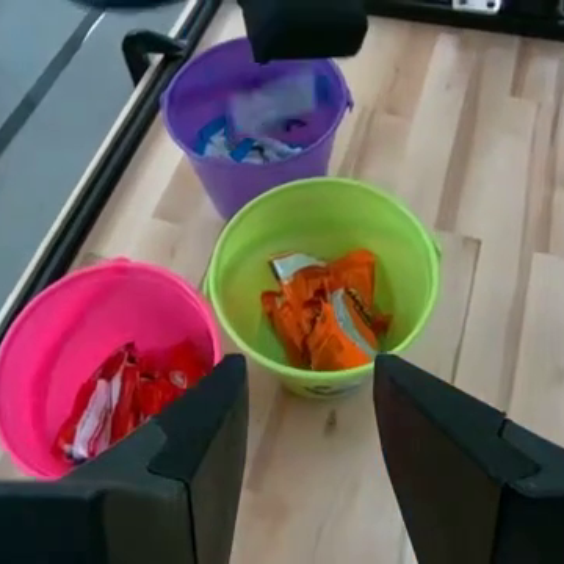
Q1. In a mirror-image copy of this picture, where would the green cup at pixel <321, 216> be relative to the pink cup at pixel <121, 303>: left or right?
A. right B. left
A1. B. left

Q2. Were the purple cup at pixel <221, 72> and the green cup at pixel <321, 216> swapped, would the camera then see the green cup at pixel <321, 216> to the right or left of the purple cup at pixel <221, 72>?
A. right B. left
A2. B. left

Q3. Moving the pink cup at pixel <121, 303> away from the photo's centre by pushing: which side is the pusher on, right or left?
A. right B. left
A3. A. right

